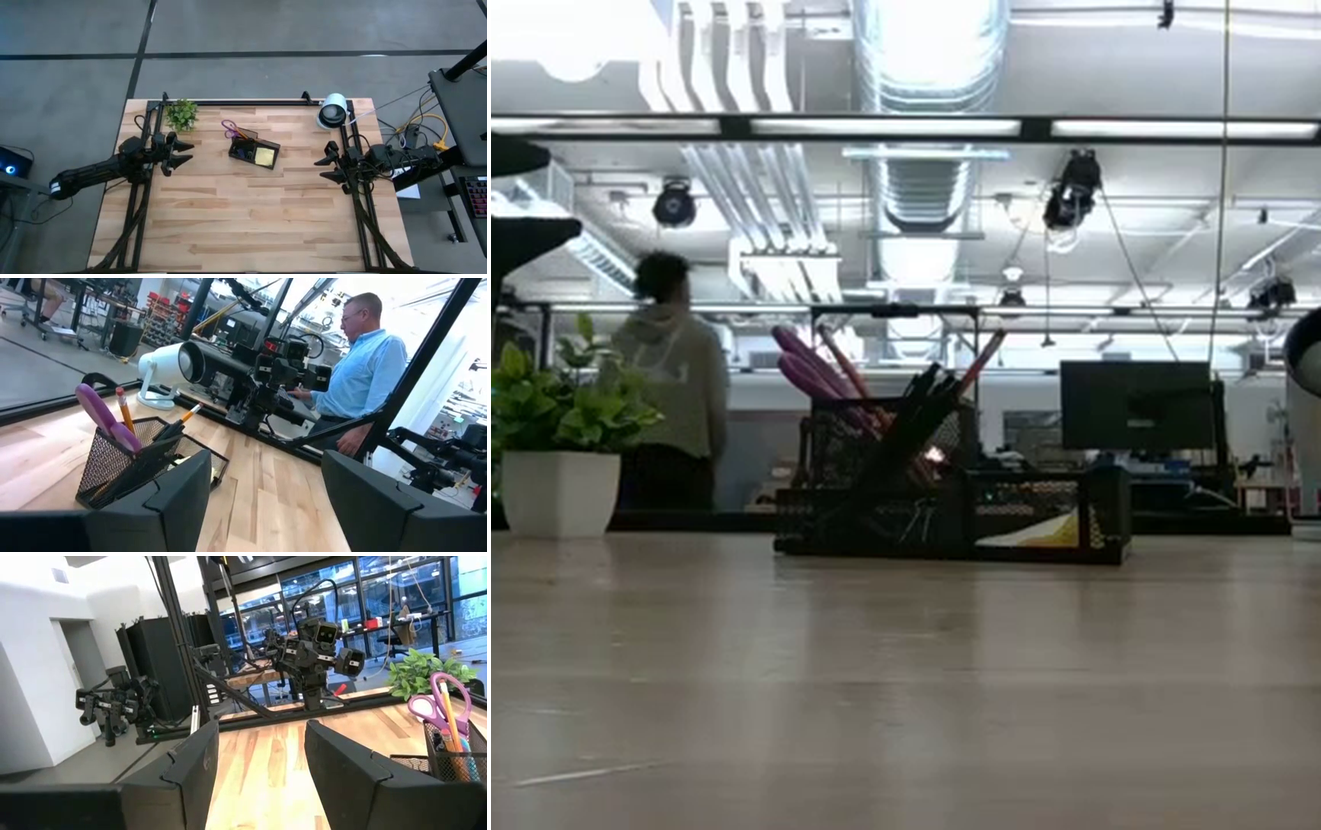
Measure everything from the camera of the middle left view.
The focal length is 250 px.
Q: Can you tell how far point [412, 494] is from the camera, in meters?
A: approximately 0.066 meters
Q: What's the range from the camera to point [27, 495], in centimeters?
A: approximately 26.2 centimeters
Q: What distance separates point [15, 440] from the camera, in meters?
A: approximately 0.332 meters
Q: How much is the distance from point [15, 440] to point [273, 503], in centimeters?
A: approximately 40.6 centimeters
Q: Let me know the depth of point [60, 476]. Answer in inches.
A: approximately 12.0 inches
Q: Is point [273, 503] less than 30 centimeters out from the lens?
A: nope
